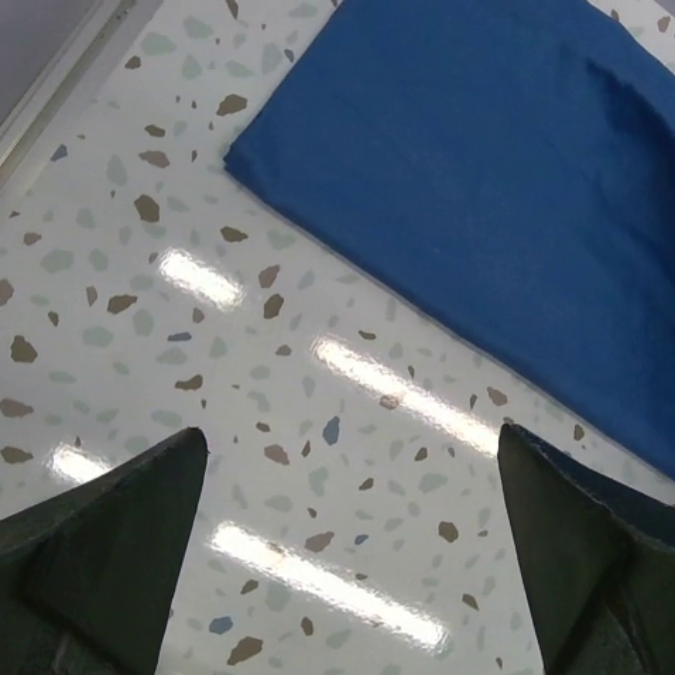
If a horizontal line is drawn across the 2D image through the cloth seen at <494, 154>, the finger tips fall below it.
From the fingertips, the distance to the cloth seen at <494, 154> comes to 0.386 m.
